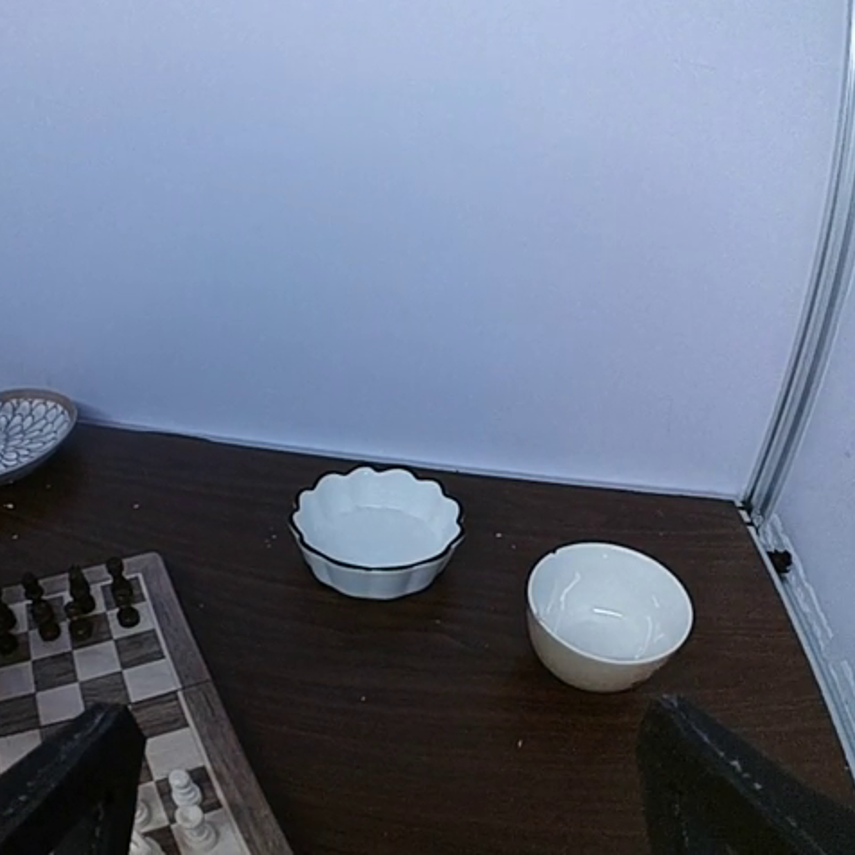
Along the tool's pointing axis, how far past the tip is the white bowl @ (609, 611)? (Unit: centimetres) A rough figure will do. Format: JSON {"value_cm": 26}
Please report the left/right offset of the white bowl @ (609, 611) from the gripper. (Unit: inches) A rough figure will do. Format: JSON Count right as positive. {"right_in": 7}
